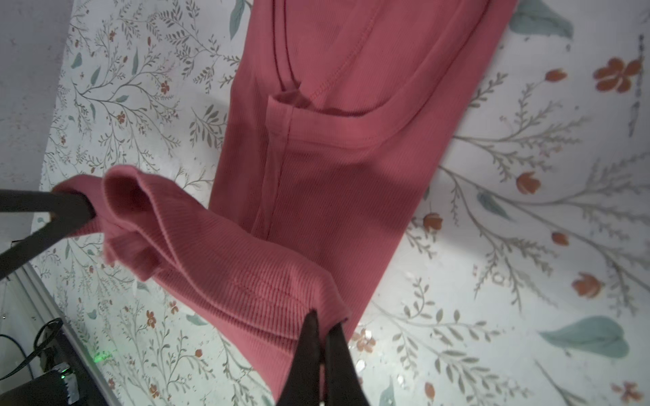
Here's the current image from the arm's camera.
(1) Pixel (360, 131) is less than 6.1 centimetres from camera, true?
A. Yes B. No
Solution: B
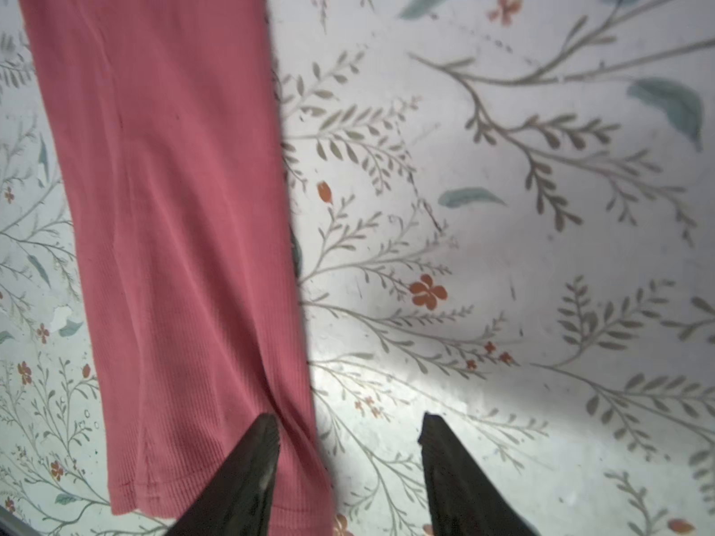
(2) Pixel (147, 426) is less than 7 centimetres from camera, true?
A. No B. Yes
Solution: A
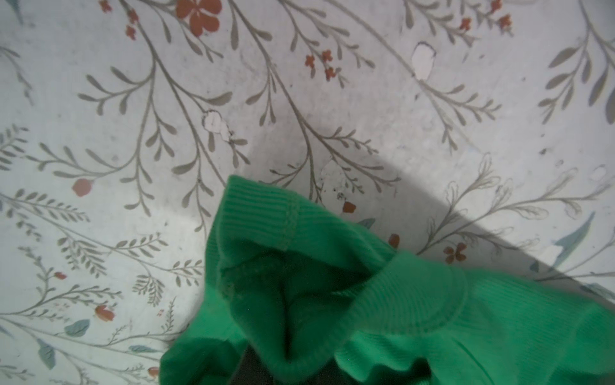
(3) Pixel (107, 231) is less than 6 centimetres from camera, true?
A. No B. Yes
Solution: A
